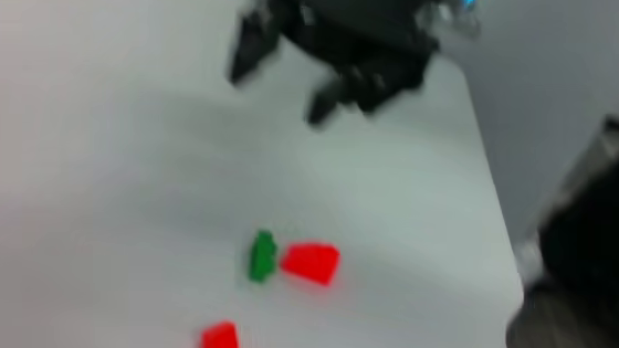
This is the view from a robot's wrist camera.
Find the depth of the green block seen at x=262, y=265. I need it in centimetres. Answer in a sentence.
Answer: The range from the camera to the green block seen at x=262, y=265 is 40.1 centimetres.
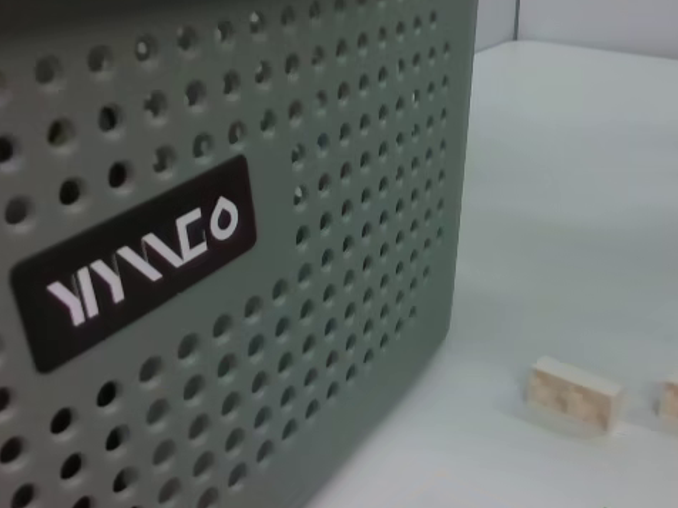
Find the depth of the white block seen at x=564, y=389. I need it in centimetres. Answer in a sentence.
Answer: The range from the camera to the white block seen at x=564, y=389 is 29.7 centimetres.
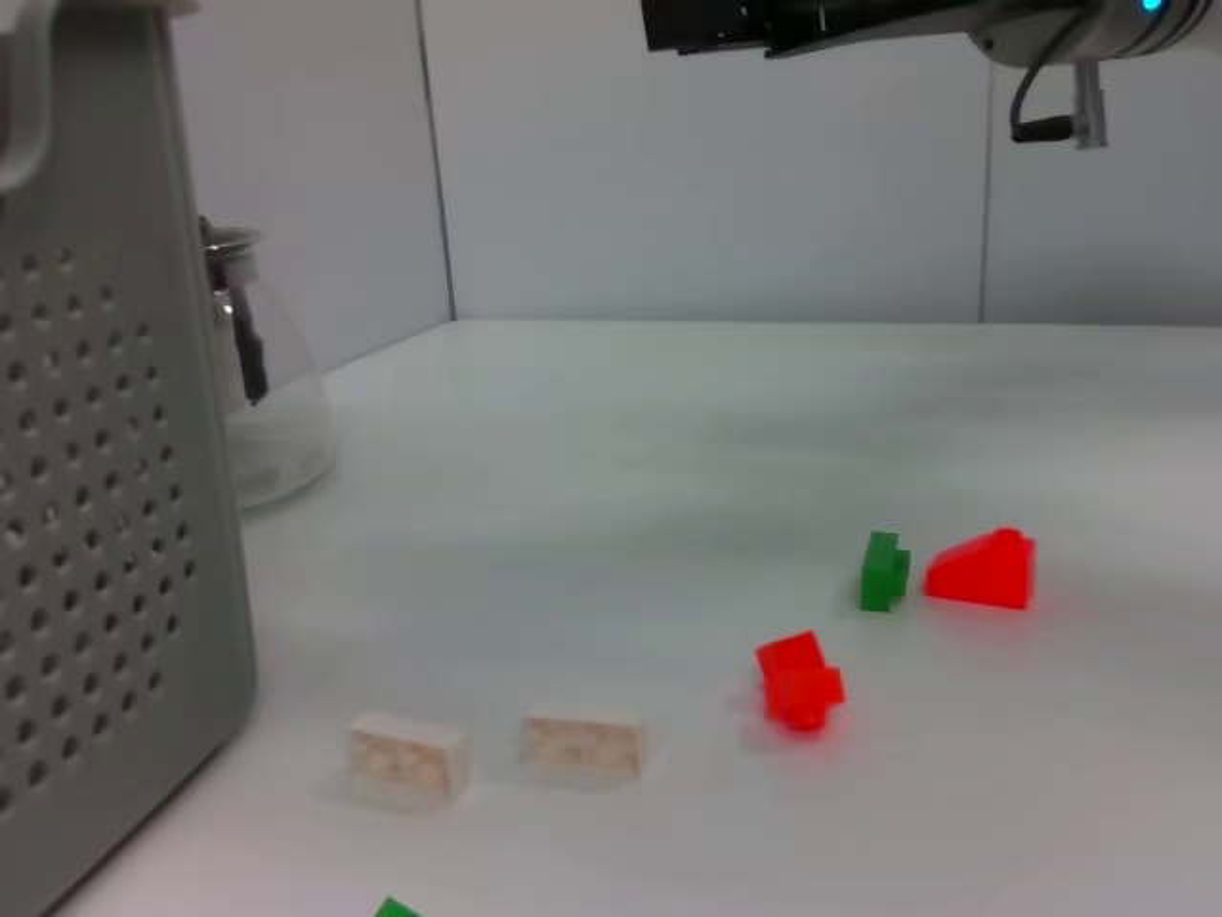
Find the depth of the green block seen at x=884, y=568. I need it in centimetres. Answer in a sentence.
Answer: The range from the camera to the green block seen at x=884, y=568 is 37.7 centimetres.
